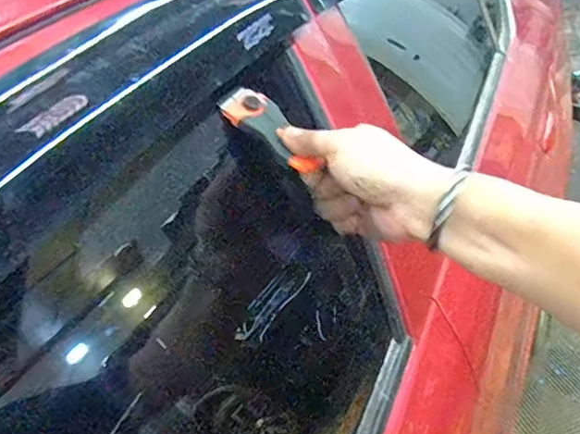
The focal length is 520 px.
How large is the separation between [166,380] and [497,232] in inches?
14.16

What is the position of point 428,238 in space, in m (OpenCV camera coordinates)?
(0.101, 0.015, 0.377)

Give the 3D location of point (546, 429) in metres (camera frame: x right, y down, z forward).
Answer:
(0.785, 0.652, 1.588)

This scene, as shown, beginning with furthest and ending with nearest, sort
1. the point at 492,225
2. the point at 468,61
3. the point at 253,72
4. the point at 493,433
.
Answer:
the point at 468,61
the point at 493,433
the point at 253,72
the point at 492,225

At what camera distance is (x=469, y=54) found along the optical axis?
264.0 cm

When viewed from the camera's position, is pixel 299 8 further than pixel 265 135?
Yes

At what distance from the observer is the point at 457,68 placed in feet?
8.894

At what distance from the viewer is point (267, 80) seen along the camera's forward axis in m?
0.487

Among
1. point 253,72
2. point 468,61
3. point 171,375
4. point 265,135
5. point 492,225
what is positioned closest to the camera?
point 492,225

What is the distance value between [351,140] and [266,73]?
0.131 metres

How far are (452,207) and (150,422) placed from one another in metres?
0.366

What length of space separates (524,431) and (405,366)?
1287 millimetres

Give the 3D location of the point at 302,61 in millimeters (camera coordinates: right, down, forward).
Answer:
(13, -152, 508)

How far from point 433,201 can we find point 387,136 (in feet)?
0.219

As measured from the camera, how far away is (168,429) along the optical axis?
0.522 meters

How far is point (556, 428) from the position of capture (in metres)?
1.588

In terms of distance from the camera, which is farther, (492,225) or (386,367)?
(386,367)

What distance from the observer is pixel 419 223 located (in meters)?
0.379

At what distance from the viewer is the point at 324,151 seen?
0.401 metres

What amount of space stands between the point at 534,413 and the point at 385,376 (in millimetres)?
1354

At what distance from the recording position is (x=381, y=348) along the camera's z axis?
0.551 meters

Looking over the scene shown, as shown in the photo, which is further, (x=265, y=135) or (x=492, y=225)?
(x=265, y=135)

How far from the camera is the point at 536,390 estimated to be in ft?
5.447
